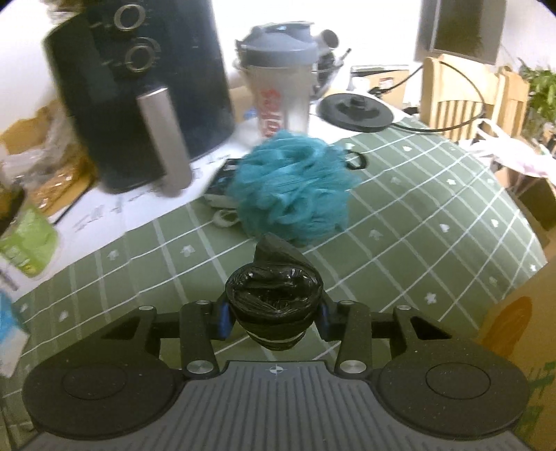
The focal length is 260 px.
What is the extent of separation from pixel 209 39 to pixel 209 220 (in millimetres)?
235

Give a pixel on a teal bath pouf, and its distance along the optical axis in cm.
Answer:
[295, 194], 20.1 cm

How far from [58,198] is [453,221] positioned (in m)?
0.63

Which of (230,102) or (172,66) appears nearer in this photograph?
(172,66)

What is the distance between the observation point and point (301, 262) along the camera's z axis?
0.12 meters

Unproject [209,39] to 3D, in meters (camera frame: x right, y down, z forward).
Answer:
(-0.084, -0.242, 0.254)

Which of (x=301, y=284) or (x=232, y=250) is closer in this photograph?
(x=301, y=284)

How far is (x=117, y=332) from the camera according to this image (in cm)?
6.8

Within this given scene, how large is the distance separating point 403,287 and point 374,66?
900 mm

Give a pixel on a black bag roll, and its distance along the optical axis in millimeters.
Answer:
(274,308), 109 millimeters

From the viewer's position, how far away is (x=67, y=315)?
0.22m

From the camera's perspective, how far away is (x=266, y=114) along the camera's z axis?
297 mm

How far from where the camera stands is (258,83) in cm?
26.5

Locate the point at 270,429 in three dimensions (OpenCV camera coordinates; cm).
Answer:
(-0.1, 3.8, 3.8)

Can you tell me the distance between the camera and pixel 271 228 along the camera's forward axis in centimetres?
23.0

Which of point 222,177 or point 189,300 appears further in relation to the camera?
point 222,177

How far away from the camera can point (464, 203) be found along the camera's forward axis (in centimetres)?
29.3

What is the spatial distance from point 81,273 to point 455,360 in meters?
0.36

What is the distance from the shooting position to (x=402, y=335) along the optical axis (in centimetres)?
6.8
